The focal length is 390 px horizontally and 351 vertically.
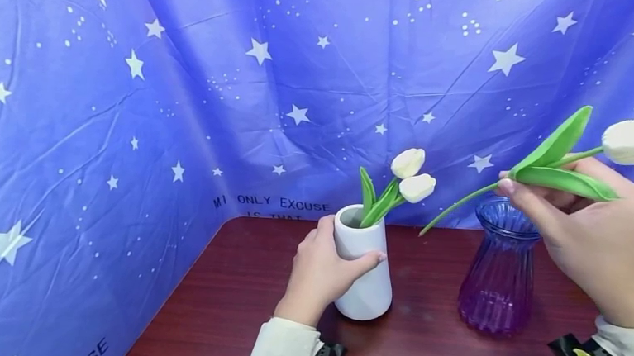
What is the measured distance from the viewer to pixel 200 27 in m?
0.63

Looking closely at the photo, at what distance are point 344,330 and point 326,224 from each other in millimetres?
201

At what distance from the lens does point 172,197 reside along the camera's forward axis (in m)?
0.69

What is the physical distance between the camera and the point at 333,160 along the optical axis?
74.6 cm

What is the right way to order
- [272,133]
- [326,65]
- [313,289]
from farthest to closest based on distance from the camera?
[272,133] > [326,65] > [313,289]

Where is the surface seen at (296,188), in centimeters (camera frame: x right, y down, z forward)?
(-4.2, 2.3, 81.7)

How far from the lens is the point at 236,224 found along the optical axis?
2.901ft

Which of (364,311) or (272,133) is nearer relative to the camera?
(364,311)

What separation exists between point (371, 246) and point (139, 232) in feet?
1.12

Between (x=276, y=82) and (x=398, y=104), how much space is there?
0.22 meters

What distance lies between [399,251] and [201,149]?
17.63 inches

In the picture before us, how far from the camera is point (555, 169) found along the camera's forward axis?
292mm

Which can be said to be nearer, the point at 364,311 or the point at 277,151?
the point at 364,311

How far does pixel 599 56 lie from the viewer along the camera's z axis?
59.4 centimetres

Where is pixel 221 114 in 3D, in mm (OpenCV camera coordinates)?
(-175, -131, 733)

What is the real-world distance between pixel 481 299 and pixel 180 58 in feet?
2.08

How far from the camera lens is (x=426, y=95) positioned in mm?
613

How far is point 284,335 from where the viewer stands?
1.412 feet

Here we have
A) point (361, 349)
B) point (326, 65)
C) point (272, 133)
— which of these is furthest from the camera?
point (272, 133)

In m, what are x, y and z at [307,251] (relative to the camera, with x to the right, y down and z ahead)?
(-0.012, 0.105, 0.503)

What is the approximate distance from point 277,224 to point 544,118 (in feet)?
1.89

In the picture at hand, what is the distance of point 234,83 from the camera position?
68.7 cm

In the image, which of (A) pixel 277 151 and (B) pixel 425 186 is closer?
(B) pixel 425 186
